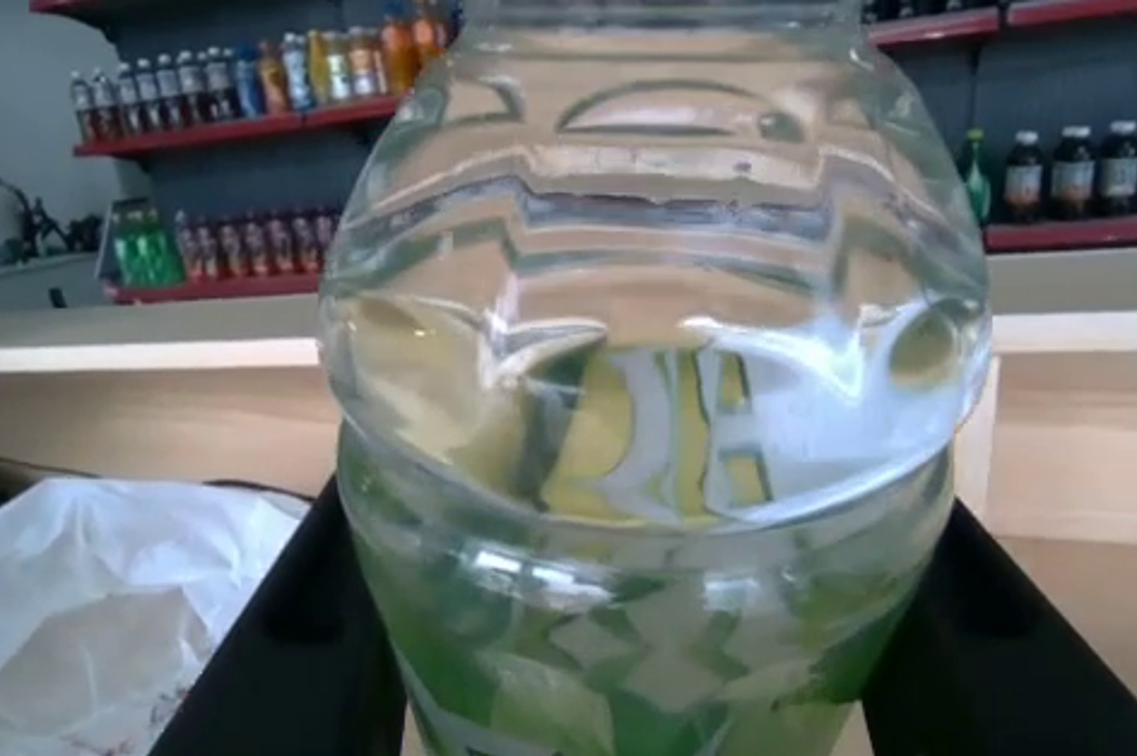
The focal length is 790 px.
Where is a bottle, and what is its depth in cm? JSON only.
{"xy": [1123, 148], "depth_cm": 147.8}
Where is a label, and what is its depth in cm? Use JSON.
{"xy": [1075, 172], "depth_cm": 149.8}
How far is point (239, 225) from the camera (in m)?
1.92
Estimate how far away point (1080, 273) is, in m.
0.40
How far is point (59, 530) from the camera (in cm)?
47.8
